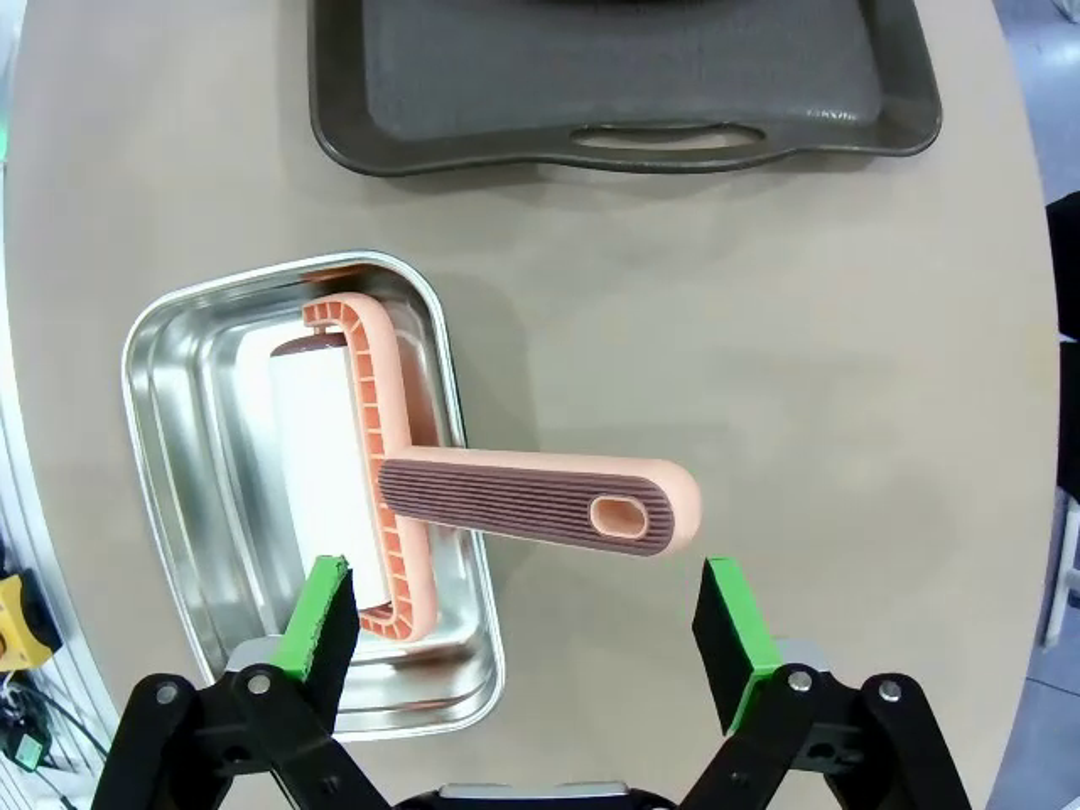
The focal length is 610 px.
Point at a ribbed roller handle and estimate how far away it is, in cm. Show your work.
Pixel: (540, 505)
Edge pixels: (537, 539), (542, 453)
Size in the image = √((542 − 537)² + (539 − 453)²) = 86 px
True size ≈ 2.4 cm
Depth = focal length × true size ÷ size in the image = 610 × 2.4 ÷ 86 = 17.0 cm
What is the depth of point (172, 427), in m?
0.220
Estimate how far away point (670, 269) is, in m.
0.256
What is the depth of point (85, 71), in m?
0.220
